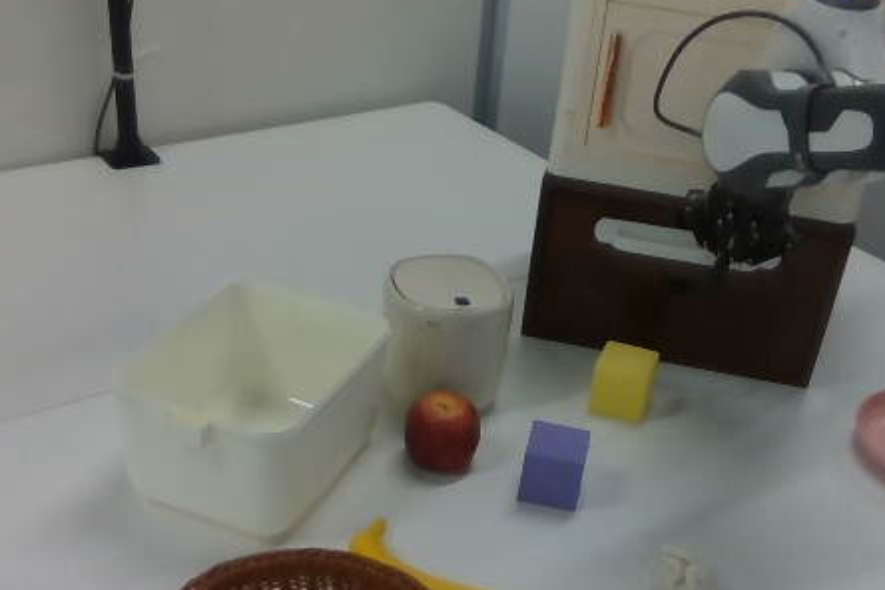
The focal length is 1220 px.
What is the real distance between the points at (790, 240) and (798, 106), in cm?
32.6
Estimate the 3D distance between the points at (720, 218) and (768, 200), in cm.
7.5
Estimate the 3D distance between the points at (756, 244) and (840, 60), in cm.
28.2
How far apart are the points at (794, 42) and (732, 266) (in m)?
0.30
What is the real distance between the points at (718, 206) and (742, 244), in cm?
4.9
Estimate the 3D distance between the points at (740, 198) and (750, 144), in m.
0.21
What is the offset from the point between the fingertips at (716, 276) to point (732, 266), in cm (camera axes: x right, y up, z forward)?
1.1, 0.8, -2.7
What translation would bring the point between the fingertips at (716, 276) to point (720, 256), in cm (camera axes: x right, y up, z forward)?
-0.4, 1.7, -3.7
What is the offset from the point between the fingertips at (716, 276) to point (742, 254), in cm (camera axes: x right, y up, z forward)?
1.8, 1.9, -4.4
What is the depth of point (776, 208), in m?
1.21
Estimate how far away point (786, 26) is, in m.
1.07
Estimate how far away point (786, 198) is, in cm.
120.0
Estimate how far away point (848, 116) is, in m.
0.89
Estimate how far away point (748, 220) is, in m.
1.25
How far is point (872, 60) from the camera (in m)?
1.03
